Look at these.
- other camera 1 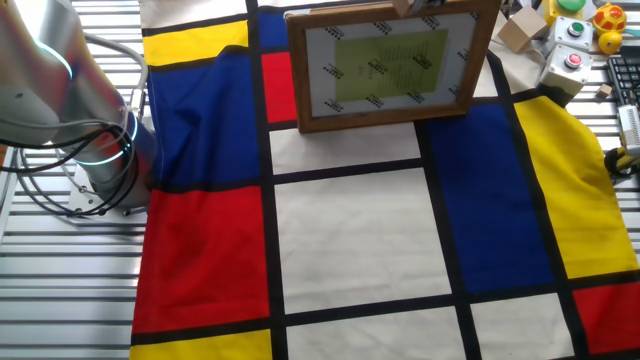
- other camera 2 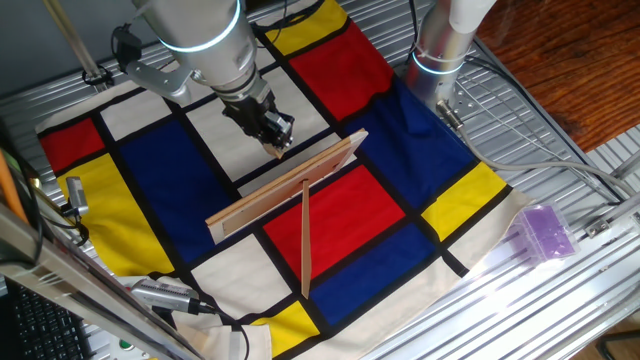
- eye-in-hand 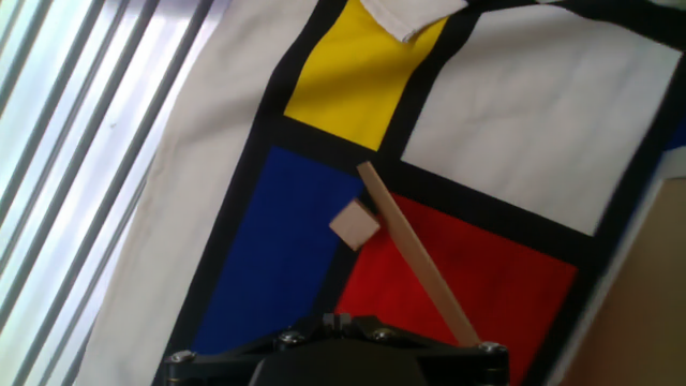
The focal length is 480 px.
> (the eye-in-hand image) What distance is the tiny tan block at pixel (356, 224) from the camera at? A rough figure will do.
15 inches
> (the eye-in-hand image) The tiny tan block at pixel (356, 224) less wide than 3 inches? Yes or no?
Yes
